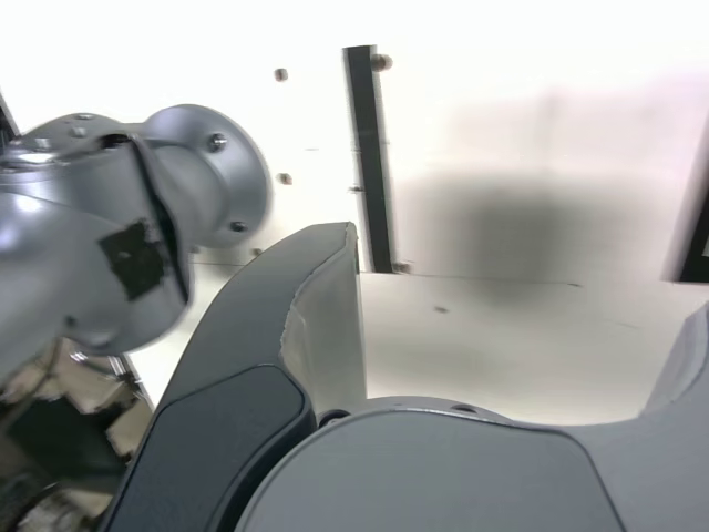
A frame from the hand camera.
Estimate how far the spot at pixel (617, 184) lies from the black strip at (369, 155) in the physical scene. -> About 14 centimeters apart.
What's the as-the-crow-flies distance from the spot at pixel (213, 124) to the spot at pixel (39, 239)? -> Straight line: 14 centimeters.
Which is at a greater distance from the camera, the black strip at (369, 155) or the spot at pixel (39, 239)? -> It would be the black strip at (369, 155).
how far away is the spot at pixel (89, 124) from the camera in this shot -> Roughly 21 centimeters.
